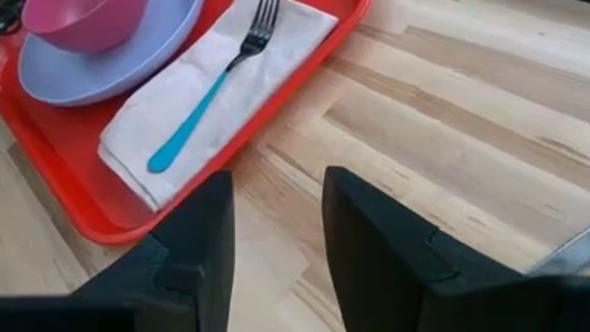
Query: If this photo were placed immediately to the left of another photo, would the teal handle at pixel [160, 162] be closer to the join than to this photo's outer edge?
Result: no
Query: If the image is split into two equal columns numbered 0 and 1 from the left, which holds the white napkin at pixel [152, 114], column 1 or column 0?
Result: column 0
